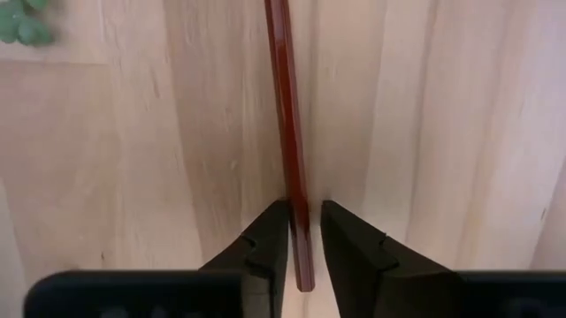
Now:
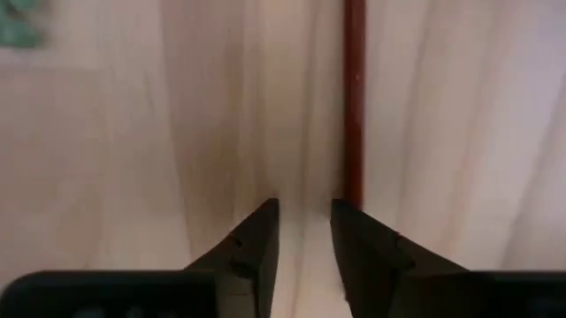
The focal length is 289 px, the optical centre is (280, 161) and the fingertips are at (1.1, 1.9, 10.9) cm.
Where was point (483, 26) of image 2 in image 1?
out of view
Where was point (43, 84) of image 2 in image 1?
[58, 84]
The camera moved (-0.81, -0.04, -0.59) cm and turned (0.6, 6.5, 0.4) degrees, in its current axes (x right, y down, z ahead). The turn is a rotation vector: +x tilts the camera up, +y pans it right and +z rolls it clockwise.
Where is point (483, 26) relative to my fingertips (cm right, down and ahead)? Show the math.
In image 1: out of view, so can't triangulate
Depth by eye ~ 9.9 cm
Right of the camera = (x - centre x) * depth / focal length = (483 - 280) * 9.9 / 289 = 7.0 cm
Down from the camera = (y - centre y) * depth / focal length = (26 - 161) * 9.9 / 289 = -4.6 cm
From the fingertips = (right, down, depth) - fingertips = (7.0, -4.6, 9.9) - (1.1, 1.9, 10.9) = (5.9, -6.5, -1.0) cm
Would closing now pinch that exact spot? no
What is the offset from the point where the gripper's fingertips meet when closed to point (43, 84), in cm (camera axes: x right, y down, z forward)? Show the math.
In image 1: (58, 84)
Lens distortion: small
Corrected for the turn = (58, 84) rotated by (-0.6, -6.5, -0.4) degrees = (1, 81)
Parallax in x = 1 - 43 = -42 px
Pixels from centre = 1 - 280 = -279 px
Depth = (focal length * move right - pixels from centre * move ahead) / parallax = (289 * (-0.81) - (-279) * (-0.59)) / (-42) = (-234.09 - 164.61) / (-42) = -398.7 / (-42) = 9.5 cm
Right of the camera = (x - centre x) * depth / focal length = (43 - 280) * 9.5 / 289 = -7.8 cm
Down from the camera = (y - centre y) * depth / focal length = (84 - 161) * 9.5 / 289 = -2.5 cm
From the fingertips = (right, down, depth) - fingertips = (-7.8, -2.5, 9.5) - (1.1, 1.9, 10.9) = (-8.9, -4.4, -1.4) cm
Would closing now pinch that exact spot? no
